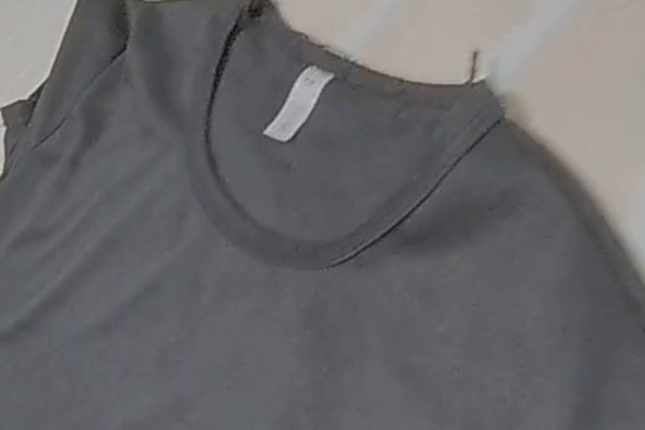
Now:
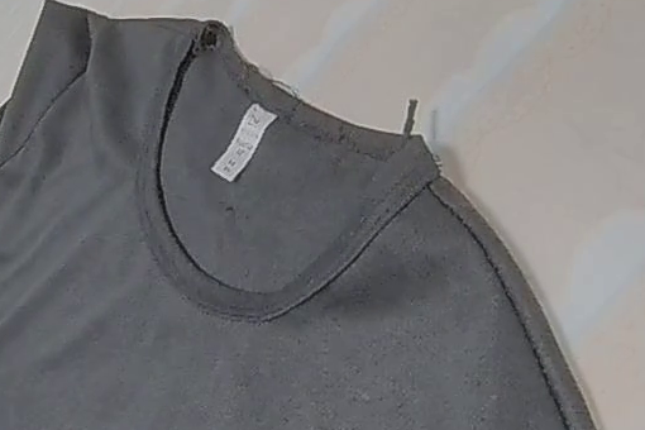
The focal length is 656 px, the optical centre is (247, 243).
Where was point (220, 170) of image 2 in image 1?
[273, 132]
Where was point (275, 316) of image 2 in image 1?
[340, 262]
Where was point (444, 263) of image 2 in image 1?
[517, 195]
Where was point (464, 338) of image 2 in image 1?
[540, 264]
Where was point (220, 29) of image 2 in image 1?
[266, 3]
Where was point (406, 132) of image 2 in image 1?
[469, 80]
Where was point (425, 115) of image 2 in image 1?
[487, 64]
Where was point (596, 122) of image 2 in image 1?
out of view
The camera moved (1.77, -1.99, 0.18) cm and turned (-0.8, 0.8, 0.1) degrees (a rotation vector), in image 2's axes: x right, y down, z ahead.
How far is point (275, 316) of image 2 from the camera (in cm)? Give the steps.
Same point in image 1: (340, 262)
Lens distortion: small
Corrected for the turn = (340, 262) rotated by (0.8, -0.8, -0.1) degrees = (331, 253)
Disparity in y = 253 − 316 = -63 px
Pixels from centre = 253 − 243 = 10 px
Depth = (focal length × move down − pixels from centre × move ahead) / disparity = (656 × (-1.99) − 10 × 0.18) / (-63) = (-1305.44 − 1.8) / (-63) = -1307.24 / (-63) = 20.7 cm
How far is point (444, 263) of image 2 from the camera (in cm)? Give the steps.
Same point in image 1: (517, 195)
Lens distortion: too large to triangulate
Estimated depth ≈ 16.7 cm
